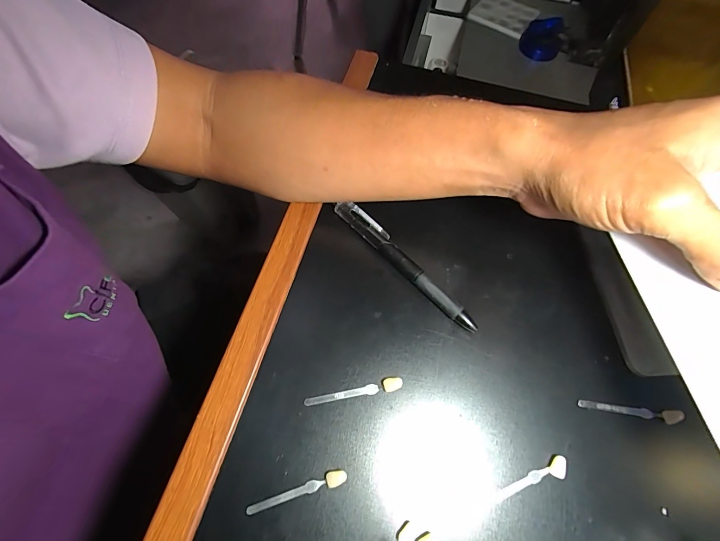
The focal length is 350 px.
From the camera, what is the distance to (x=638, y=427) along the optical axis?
222 millimetres

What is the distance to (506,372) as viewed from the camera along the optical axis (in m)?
0.232

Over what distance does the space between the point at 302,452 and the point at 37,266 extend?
0.183m

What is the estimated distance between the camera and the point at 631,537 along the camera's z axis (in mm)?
197

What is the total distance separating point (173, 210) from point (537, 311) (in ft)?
4.125

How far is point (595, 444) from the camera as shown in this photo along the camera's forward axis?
0.217 m

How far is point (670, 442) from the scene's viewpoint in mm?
218

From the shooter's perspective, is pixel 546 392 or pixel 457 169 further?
pixel 546 392

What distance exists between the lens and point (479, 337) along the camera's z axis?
0.242 meters

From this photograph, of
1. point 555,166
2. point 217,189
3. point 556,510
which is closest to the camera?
point 555,166

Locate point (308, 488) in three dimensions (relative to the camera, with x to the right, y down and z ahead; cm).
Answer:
(-2.9, 12.4, 20.2)

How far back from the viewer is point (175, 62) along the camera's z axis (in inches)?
9.68

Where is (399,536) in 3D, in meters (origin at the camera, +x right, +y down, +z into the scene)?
(0.021, 0.145, 0.193)

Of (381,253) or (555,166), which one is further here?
(381,253)

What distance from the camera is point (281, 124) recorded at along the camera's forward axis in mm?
237

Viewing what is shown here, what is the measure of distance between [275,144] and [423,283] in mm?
140

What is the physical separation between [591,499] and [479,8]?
2.794 feet

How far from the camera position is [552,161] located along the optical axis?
17.4 centimetres

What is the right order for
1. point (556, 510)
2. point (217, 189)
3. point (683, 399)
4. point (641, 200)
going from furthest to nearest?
point (217, 189), point (683, 399), point (556, 510), point (641, 200)

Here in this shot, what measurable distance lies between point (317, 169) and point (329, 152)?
0.57 inches

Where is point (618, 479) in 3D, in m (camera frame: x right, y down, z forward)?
(0.154, 0.125, 0.211)

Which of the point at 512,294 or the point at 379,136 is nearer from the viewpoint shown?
the point at 379,136

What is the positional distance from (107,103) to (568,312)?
324 millimetres
